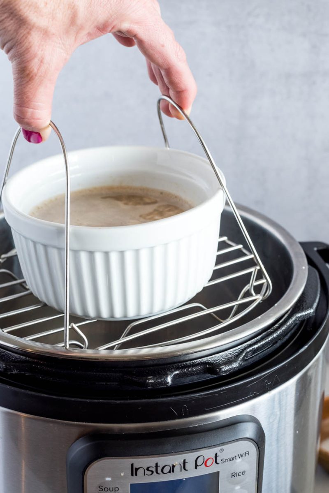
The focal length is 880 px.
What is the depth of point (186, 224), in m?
0.511
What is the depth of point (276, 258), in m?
0.620
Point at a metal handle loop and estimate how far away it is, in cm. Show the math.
Location: (224, 188)
Opposite edges: (166, 96), (271, 291)
Size in pixels = sqrt((271 - 166)^2 + (291 - 96)^2) = 221 px
True size: about 13.5 cm
Distance = focal length * true size / size in pixels = 880 * 13.5 / 221 = 53.8 cm
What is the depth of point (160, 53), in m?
0.553
